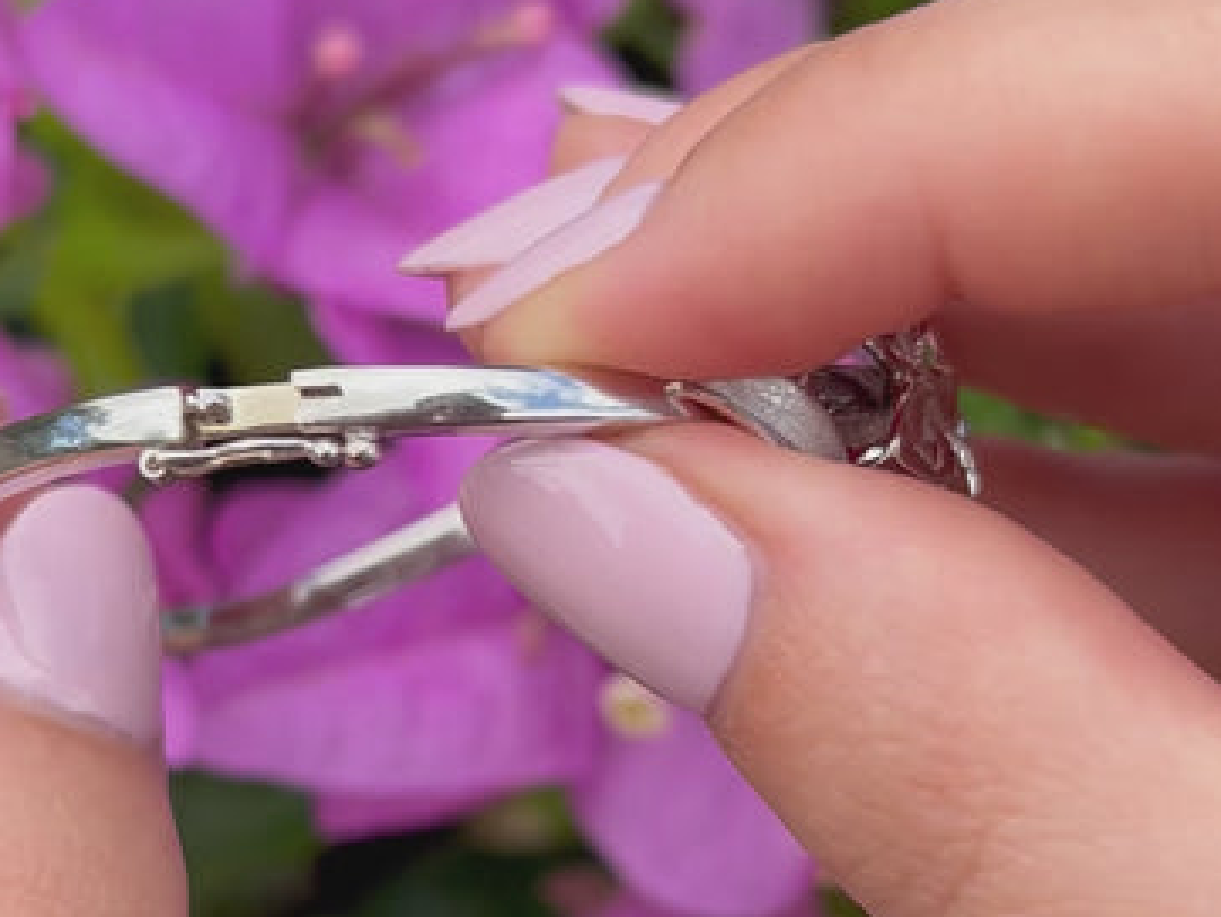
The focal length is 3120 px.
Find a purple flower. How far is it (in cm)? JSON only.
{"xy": [451, 702], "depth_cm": 21.1}
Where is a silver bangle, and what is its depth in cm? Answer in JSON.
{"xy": [424, 400], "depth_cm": 15.4}
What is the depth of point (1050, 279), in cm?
17.2
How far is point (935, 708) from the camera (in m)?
0.153
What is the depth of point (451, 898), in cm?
24.2
